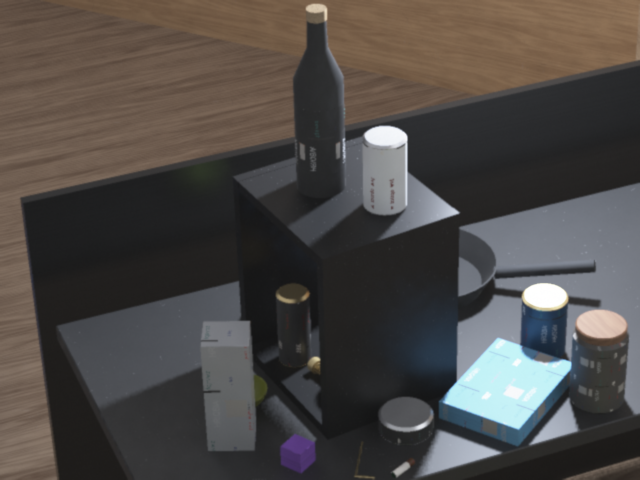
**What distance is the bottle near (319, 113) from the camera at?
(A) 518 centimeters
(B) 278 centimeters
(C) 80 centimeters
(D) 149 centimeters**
(B) 278 centimeters

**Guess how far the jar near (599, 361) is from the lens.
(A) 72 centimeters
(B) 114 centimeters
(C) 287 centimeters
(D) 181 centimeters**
(C) 287 centimeters

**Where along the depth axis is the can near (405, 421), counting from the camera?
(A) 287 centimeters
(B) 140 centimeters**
(A) 287 centimeters

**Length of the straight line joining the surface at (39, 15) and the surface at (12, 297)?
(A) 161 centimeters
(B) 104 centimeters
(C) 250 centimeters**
(A) 161 centimeters

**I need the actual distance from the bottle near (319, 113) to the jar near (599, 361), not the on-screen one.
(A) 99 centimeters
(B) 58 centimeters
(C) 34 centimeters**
(B) 58 centimeters

